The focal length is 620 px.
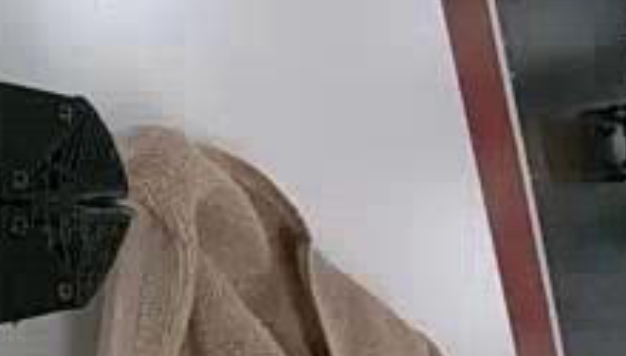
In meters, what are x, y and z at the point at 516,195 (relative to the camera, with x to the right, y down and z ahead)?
(0.989, 0.084, 2.962)

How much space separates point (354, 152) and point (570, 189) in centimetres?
358.6

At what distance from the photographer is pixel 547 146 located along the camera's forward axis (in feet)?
11.303

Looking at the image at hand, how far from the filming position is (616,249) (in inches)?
170.84

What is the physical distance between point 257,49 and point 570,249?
3.526 meters

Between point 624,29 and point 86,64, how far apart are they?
6422 millimetres

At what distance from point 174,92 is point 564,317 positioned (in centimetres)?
336.4

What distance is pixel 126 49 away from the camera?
1.036ft

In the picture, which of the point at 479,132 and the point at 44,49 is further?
the point at 479,132

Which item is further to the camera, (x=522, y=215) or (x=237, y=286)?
(x=522, y=215)

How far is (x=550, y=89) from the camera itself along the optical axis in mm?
3660

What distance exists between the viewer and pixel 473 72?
9.045ft

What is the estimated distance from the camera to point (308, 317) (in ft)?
1.117

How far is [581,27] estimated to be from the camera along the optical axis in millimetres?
4488

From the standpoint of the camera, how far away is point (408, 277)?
47.5 centimetres

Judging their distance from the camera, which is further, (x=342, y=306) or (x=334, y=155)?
(x=334, y=155)

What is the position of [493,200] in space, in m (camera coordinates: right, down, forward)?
(0.807, 0.103, 2.723)

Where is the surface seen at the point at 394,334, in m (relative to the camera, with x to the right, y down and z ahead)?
(0.047, 0.092, 0.355)

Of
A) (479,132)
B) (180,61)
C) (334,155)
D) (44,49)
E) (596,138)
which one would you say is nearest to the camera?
(44,49)

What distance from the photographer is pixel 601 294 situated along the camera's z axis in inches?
154.08

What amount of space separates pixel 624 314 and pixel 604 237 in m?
0.604

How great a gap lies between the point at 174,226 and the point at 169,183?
20 millimetres

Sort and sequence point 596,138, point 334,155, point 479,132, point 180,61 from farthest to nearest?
point 596,138 > point 479,132 > point 334,155 > point 180,61
